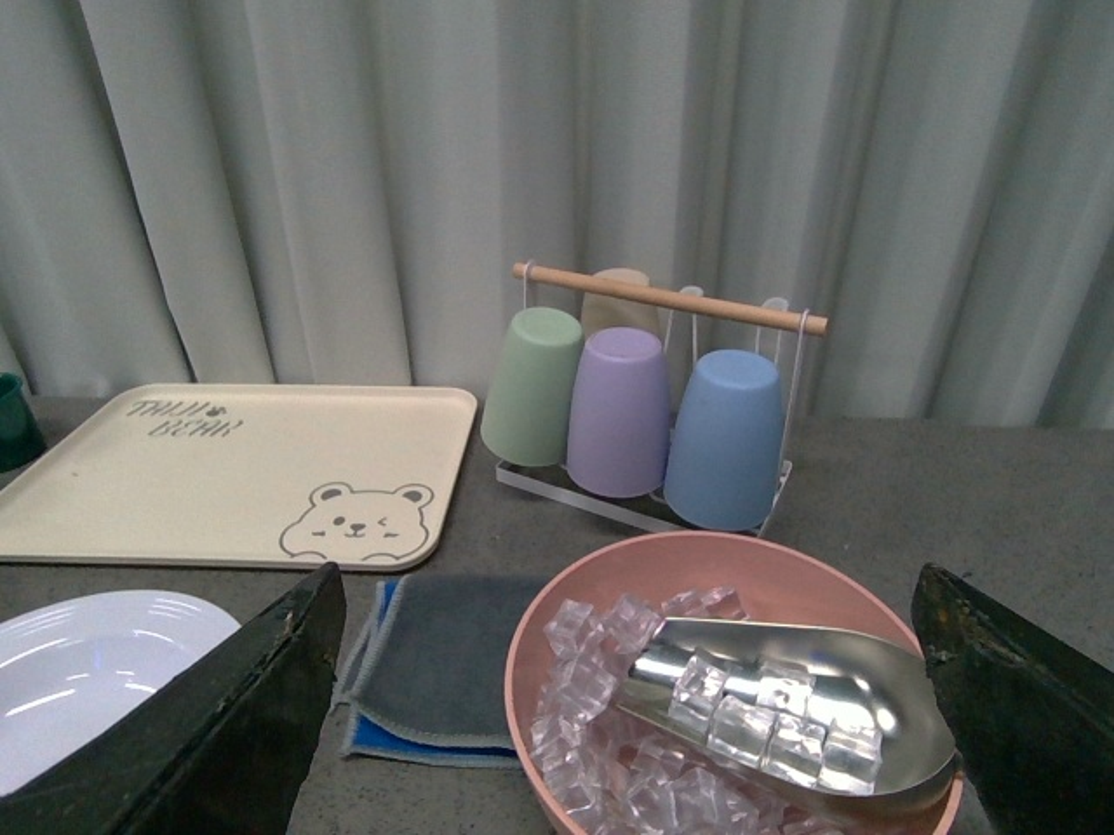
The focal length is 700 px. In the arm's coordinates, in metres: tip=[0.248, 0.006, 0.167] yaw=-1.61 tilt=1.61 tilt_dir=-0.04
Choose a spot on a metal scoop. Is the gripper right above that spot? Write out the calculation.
Metal scoop: pixel (867, 677)
Where the gripper would land: below the picture
Error right in the picture ≈ 0.124 m
Error up in the picture ≈ 0.143 m
Picture right, in the arm's axes = (cos(yaw), sin(yaw)) = (cos(-1.61), sin(-1.61)) = (-0.039, -0.999)
Picture up, in the arm's axes = (-sin(yaw), cos(yaw)) = (0.999, -0.039)
Move = error right × picture right + error up × picture up = 0.124 × (-0.039, -0.999) + 0.143 × (0.999, -0.039) = (0.138, -0.129) m
New position = tip + move = (0.248, 0.006) + (0.138, -0.129) = (0.386, -0.123) m
Distance to move = √(0.138² + (-0.129)²) = 0.189 m
Lined up (within 0.02 m)? 0.189 ≥ 0.02, so no
